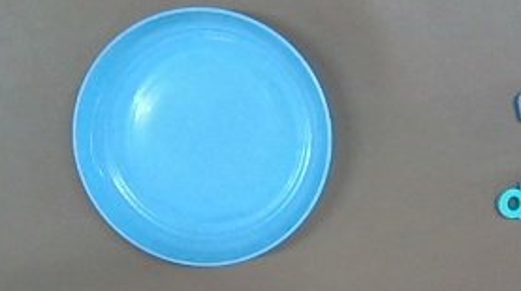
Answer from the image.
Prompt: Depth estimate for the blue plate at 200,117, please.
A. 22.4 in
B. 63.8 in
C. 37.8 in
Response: A.

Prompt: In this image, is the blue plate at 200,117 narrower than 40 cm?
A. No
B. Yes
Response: B.

